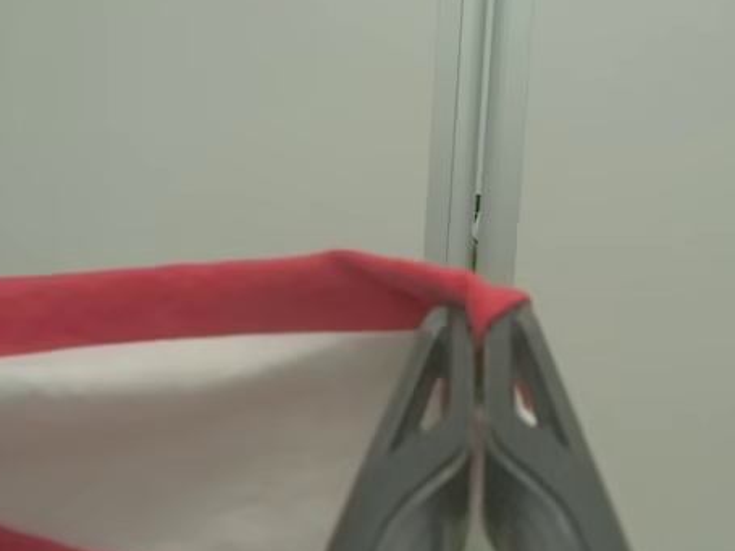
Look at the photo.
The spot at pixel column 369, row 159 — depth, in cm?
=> approx. 64.7 cm
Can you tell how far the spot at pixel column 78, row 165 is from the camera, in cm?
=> approx. 74.3 cm
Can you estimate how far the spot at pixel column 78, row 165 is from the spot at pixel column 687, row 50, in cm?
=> approx. 52.8 cm
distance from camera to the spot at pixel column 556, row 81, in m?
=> approx. 0.589 m
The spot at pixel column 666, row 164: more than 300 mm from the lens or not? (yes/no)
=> yes
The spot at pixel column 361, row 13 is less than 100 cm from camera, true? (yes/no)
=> yes
